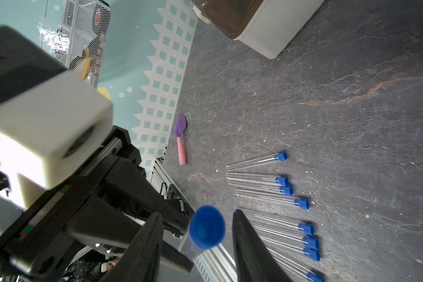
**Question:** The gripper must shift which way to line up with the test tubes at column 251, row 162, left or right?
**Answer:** Pretty sure it's right.

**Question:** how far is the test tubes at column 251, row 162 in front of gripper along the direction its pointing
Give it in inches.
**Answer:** Something like 10.0 inches.

